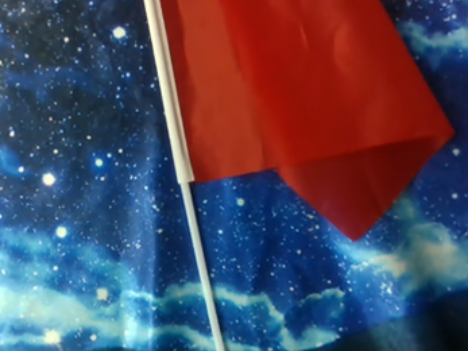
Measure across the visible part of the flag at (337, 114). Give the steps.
Actual size ~ 17.0 cm
Endpoints: (181, 114), (443, 114)
Size in pixels = 443 - 181 = 262 px
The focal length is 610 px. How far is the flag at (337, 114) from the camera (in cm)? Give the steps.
Depth = focal length * actual size / size in pixels = 610 * 17.0 / 262 = 39.6 cm
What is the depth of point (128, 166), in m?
0.42
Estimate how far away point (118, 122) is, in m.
0.42
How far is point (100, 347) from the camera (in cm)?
42.8
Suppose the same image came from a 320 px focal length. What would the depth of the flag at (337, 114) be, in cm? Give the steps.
Depth = focal length * actual size / size in pixels = 320 * 17.0 / 262 = 20.8 cm
